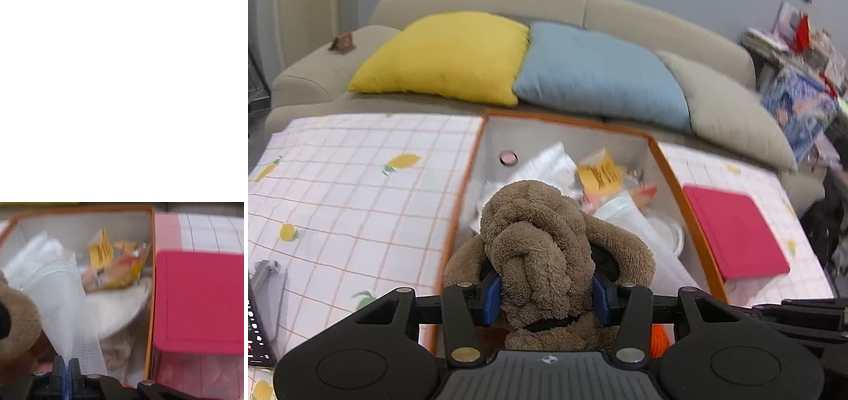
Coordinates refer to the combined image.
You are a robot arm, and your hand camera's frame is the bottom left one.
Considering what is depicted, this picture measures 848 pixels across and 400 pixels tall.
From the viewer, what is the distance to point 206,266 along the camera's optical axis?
22.9 cm

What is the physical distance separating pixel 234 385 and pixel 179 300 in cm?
10.8

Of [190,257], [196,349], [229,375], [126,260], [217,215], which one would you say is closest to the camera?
[196,349]

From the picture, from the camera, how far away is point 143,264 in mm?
285

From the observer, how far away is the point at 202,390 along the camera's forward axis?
9.40 inches

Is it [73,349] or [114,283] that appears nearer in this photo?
[73,349]

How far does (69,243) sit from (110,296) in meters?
0.141

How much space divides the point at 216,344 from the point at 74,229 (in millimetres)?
266

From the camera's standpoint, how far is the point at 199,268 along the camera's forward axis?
0.227 metres

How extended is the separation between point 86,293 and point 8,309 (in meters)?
0.127

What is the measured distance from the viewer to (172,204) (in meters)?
0.573

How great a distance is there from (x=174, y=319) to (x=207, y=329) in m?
0.028

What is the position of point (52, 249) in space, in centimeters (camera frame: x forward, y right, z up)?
(27.6, -7.9, 6.0)

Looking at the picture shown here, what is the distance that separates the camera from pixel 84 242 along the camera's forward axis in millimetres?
372

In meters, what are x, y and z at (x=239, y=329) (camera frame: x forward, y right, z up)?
(0.182, 0.095, -0.022)

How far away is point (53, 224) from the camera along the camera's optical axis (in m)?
0.350

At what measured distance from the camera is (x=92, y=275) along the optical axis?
284mm

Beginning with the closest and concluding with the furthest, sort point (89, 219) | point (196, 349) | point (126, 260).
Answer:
1. point (196, 349)
2. point (126, 260)
3. point (89, 219)

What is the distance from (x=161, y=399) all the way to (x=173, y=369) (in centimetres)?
13.8

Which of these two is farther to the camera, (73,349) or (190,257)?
(190,257)

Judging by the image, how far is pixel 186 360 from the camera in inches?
7.32

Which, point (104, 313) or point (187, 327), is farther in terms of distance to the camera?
point (104, 313)

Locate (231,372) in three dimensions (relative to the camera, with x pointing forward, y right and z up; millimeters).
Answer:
(203, 101, -62)
